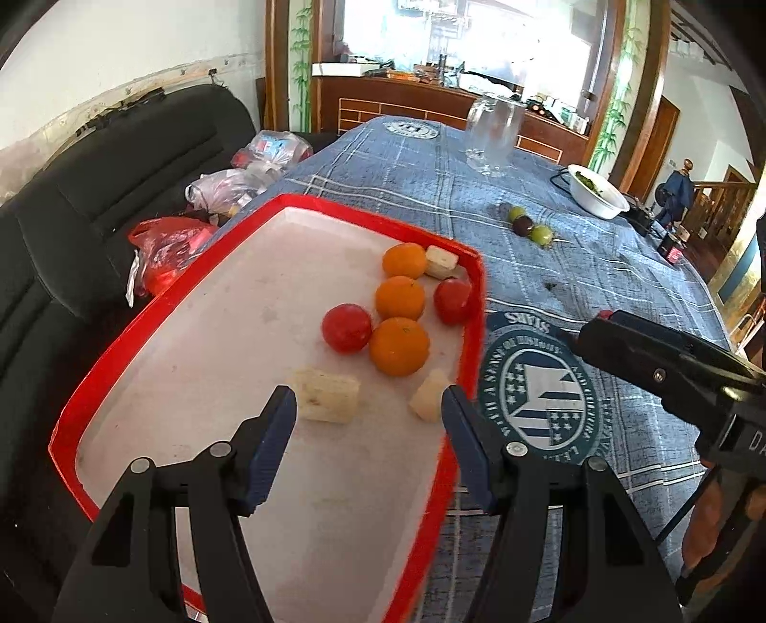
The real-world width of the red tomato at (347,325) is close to 1 in.
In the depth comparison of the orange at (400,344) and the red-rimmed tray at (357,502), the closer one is the red-rimmed tray.
